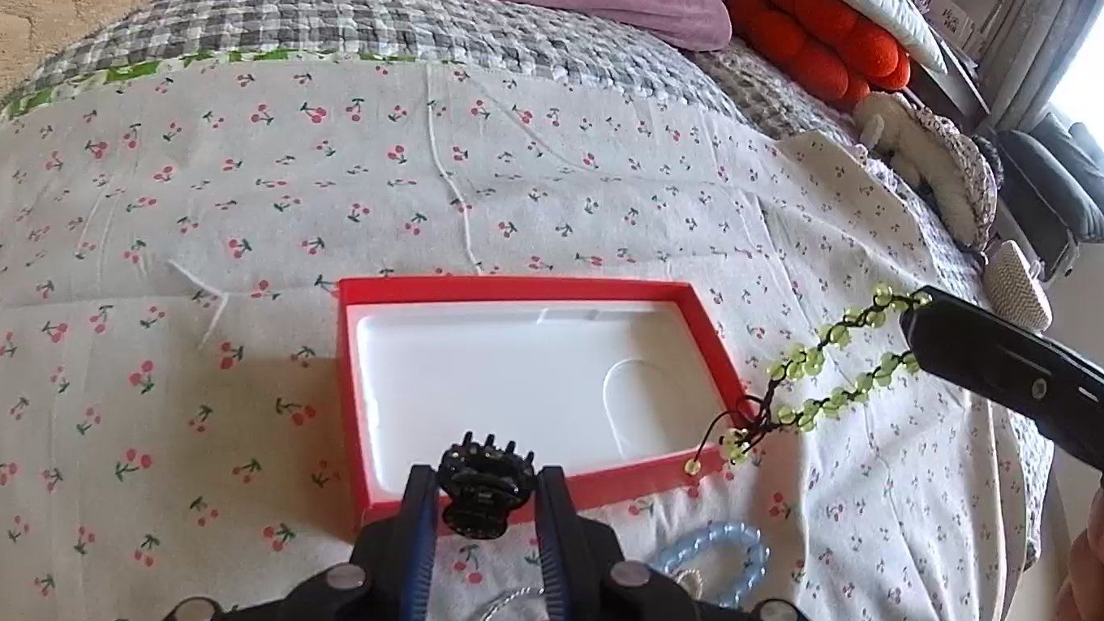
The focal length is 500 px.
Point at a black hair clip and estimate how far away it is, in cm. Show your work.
Location: (488, 481)
Edge pixels: (437, 473), (527, 500)
Apparent size = √((527 - 437)² + (500 - 473)²) = 94 px
Real size ≈ 2.2 cm
Depth = focal length · real size / apparent size = 500 · 2.2 / 94 = 11.7 cm
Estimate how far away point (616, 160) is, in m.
0.383
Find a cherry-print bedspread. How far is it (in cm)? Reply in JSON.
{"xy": [100, 422], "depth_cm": 17.2}
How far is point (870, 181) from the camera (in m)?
0.430
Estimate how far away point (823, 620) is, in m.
0.214
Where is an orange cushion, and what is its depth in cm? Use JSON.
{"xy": [777, 35], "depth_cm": 65.0}
